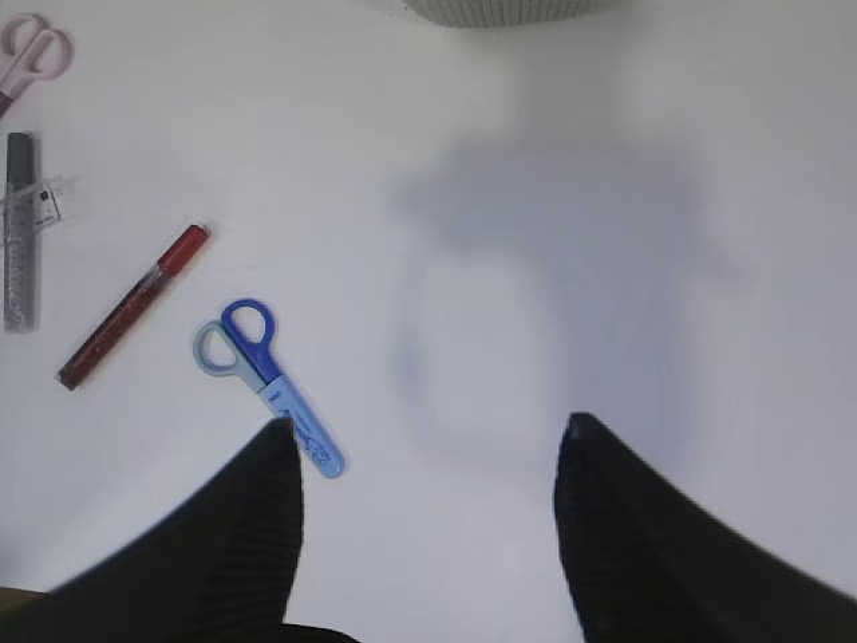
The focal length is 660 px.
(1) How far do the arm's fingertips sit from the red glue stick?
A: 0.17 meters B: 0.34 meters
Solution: B
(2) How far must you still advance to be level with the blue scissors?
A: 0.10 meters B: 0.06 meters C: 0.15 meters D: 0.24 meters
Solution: D
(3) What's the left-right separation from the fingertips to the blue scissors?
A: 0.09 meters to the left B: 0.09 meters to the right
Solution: A
